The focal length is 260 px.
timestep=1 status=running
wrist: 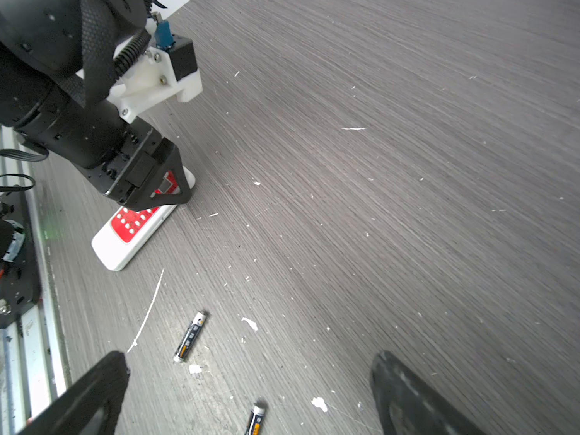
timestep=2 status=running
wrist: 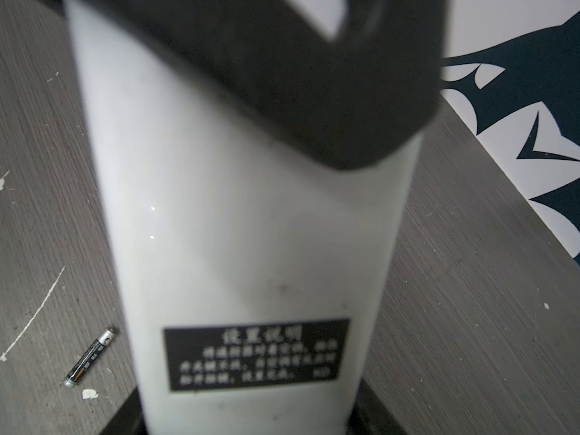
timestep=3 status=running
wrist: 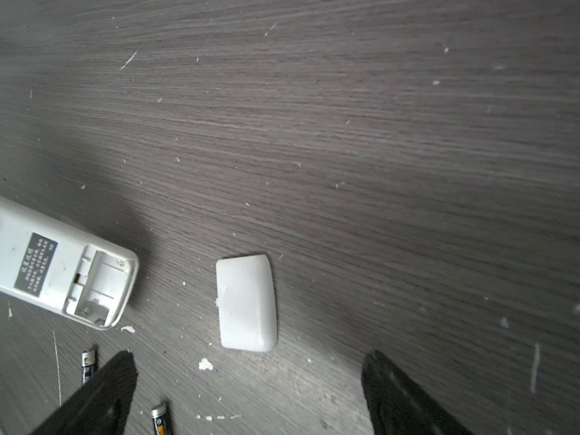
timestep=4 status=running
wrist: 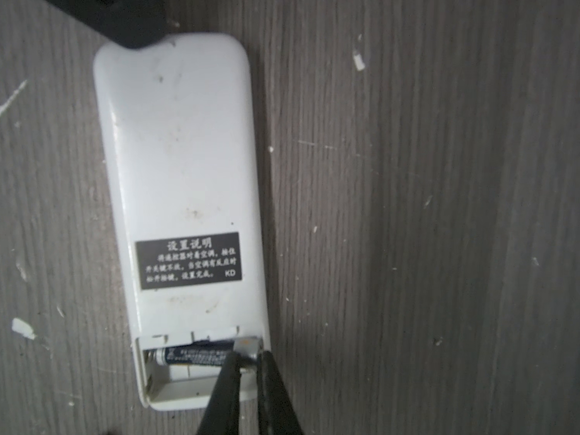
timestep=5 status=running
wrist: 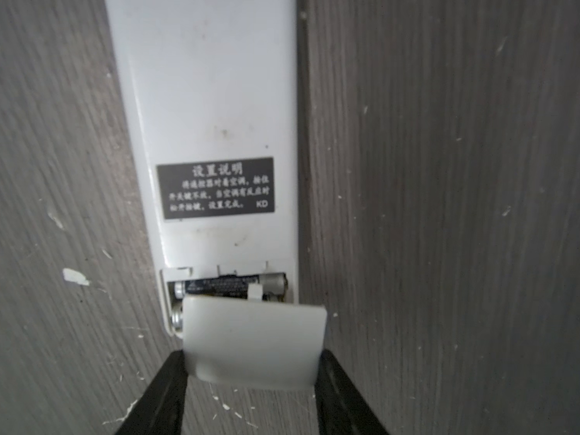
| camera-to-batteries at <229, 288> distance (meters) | 0.093 |
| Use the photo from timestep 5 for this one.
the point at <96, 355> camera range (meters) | 0.113 |
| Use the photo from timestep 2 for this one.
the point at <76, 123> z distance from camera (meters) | 0.242 |
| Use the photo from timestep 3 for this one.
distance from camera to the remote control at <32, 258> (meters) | 0.146 |
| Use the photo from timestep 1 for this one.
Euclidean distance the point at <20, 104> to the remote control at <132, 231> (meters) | 0.153 |
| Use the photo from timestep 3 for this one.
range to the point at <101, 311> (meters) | 0.164 |
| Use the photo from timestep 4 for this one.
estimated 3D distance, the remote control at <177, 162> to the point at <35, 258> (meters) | 0.077 |
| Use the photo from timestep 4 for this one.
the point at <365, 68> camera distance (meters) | 0.109 |
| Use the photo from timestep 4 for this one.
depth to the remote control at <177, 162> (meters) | 0.084 |
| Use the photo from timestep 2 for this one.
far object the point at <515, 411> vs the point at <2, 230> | point at <515, 411> |
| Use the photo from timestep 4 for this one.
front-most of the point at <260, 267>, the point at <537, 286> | point at <260, 267> |
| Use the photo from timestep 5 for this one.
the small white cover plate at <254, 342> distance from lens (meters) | 0.085 |
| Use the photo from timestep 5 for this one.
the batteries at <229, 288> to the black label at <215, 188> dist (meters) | 0.035 |
